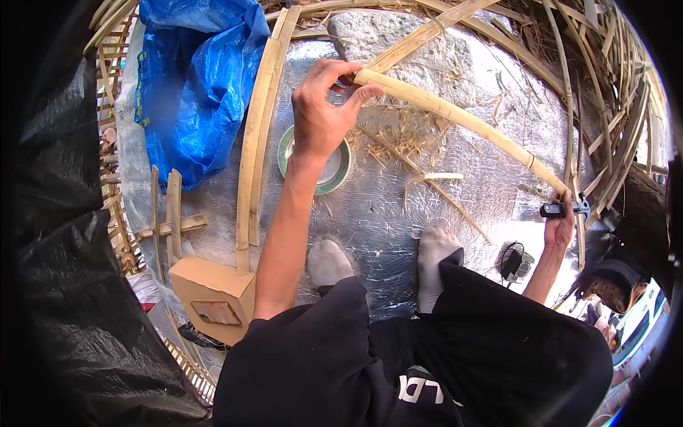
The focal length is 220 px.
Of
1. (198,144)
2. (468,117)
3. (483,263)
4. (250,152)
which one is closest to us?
(468,117)

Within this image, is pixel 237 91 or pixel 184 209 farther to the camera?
pixel 184 209

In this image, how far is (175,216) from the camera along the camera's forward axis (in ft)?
1.337

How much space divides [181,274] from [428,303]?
23.27 inches

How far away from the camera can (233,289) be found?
1.388 feet

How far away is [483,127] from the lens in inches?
10.08

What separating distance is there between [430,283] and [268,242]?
317 mm

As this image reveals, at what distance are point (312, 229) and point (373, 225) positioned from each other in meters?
0.125

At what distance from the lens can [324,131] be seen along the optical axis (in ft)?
0.808

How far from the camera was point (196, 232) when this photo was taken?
479 mm

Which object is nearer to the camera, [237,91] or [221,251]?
[237,91]

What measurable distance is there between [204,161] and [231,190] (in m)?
0.154

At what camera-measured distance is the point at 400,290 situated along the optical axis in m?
0.481

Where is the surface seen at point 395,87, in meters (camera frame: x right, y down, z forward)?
(0.059, -0.157, 0.246)

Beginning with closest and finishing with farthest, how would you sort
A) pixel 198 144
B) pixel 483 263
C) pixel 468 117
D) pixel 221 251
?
1. pixel 468 117
2. pixel 198 144
3. pixel 483 263
4. pixel 221 251

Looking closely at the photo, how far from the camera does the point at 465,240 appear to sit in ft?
1.360

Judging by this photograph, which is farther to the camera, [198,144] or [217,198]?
[217,198]

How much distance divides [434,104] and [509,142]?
0.459 ft

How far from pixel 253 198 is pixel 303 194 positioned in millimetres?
195

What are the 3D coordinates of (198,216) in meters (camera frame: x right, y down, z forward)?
(-0.351, 0.016, 0.419)

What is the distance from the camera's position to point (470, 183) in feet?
1.226

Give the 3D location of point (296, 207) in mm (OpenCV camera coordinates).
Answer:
(-70, -4, 285)

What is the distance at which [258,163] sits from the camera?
1.289 feet
